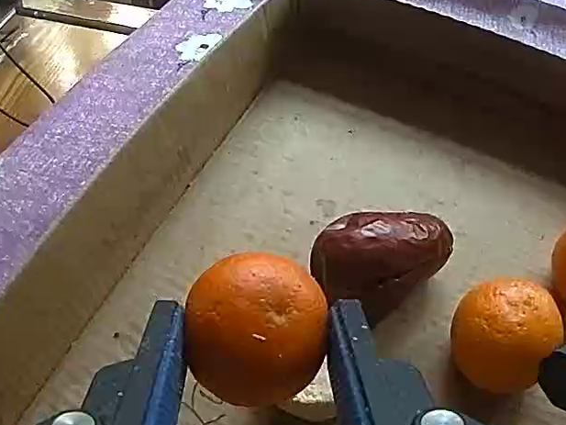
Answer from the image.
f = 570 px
The span of the orange at 256,310 from edge to edge is 2.9 cm.
